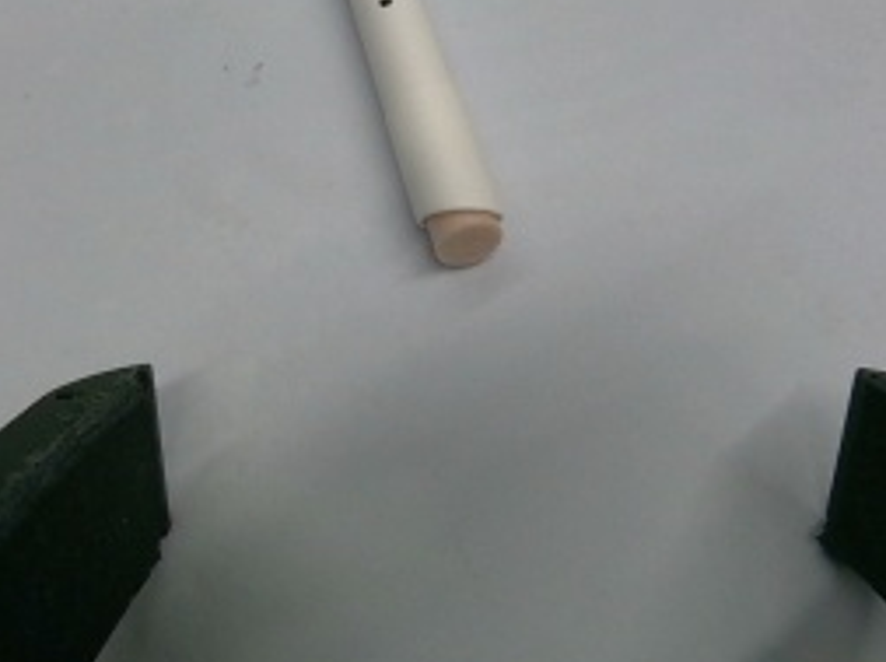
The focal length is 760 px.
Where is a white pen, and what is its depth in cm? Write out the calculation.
Location: (443, 169)
Edges: (384, 104), (453, 81)
Size in the image = √((453 - 384)² + (104 - 81)²) = 73 px
Physical size ≈ 1.2 cm
Depth = focal length · physical size / size in the image = 760 · 1.2 / 73 = 12.5 cm
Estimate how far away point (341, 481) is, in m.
0.104
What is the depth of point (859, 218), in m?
0.124
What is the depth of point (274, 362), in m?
0.112
